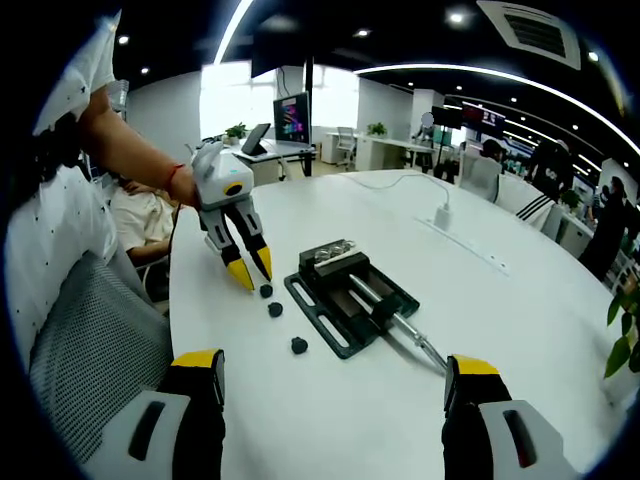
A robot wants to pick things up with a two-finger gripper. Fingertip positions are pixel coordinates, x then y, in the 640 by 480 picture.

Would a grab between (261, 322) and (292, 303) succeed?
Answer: Yes

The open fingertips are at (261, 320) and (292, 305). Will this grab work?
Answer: Yes

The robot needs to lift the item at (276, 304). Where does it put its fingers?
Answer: [[260, 313], [291, 308]]

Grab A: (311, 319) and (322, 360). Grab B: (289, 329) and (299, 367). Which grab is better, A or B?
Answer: B

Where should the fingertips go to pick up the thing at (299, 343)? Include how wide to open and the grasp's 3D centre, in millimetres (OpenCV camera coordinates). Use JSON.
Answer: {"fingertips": [[282, 347], [317, 344]], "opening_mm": 39, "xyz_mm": [-32, 101, 219]}

